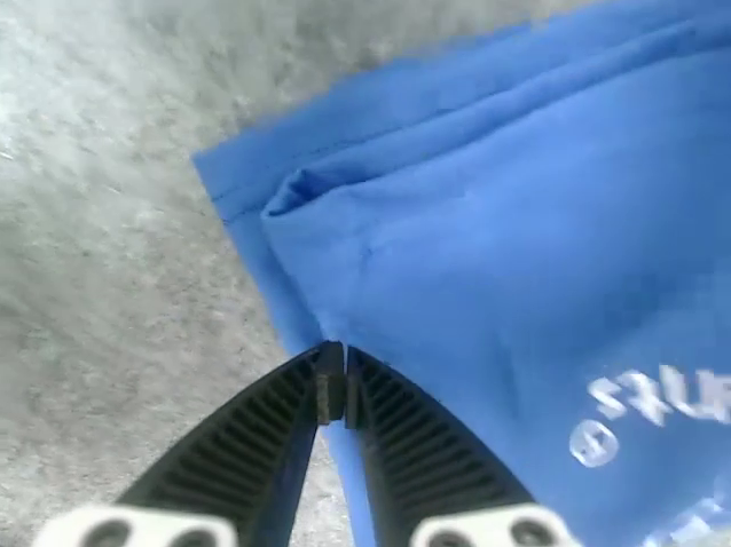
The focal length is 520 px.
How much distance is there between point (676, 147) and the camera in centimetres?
12.8

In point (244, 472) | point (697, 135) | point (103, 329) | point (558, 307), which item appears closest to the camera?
point (244, 472)

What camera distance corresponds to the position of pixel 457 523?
74 mm

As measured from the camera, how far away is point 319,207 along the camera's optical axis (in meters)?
0.137

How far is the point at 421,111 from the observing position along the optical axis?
0.421ft

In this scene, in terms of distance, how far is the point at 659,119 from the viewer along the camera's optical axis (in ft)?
0.413

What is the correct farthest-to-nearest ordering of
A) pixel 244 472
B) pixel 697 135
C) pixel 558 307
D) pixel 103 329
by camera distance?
1. pixel 103 329
2. pixel 558 307
3. pixel 697 135
4. pixel 244 472

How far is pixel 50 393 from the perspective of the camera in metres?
0.188

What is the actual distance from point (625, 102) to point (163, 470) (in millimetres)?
127

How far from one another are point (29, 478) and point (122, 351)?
7.8 centimetres

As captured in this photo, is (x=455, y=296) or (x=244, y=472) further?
(x=455, y=296)

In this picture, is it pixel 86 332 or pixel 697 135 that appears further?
pixel 86 332

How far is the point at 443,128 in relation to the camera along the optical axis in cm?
12.9

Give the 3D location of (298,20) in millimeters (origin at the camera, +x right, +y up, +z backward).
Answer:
(-16, 61, -125)

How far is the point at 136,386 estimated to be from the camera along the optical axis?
0.604 feet

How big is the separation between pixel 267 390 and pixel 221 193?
0.200 feet

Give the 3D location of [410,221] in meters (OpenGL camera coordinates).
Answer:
(0.012, 0.014, -0.141)

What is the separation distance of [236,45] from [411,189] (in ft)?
0.184

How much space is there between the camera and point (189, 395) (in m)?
0.185

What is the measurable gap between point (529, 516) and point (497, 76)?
0.314 feet

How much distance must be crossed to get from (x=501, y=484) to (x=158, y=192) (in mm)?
118

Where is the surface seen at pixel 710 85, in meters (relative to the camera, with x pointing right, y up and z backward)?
(0.083, 0.045, -0.123)

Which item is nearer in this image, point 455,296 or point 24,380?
point 455,296
